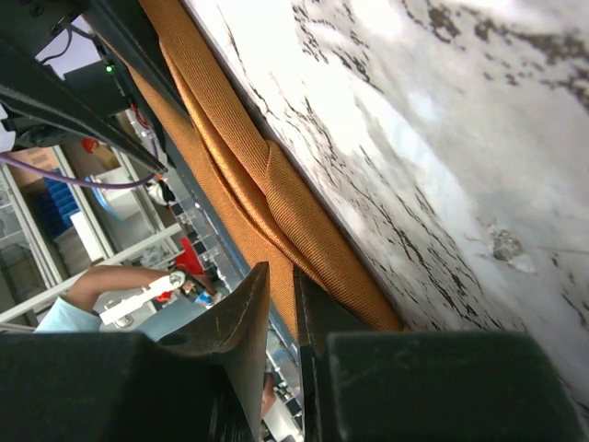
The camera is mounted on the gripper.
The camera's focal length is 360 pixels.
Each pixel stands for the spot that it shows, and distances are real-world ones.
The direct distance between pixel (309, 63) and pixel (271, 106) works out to 3.1 centimetres.
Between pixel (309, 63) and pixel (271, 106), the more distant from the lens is pixel (271, 106).
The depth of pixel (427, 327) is 9.0 centimetres.
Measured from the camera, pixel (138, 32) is 13.3 centimetres away.
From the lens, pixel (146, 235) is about 226.5 centimetres away.
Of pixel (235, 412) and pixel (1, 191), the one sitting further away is pixel (1, 191).
